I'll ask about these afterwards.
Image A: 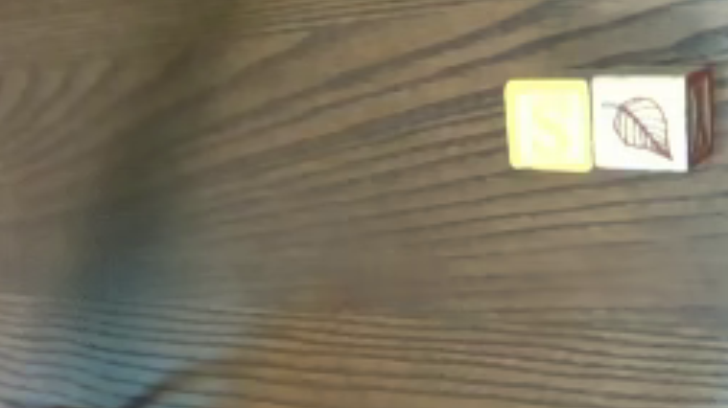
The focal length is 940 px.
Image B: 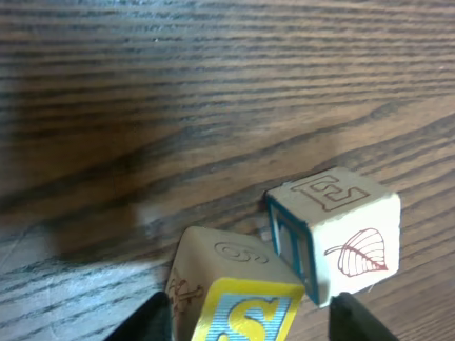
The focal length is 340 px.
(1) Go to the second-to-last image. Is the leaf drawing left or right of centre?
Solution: right
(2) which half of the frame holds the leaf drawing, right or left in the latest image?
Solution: right
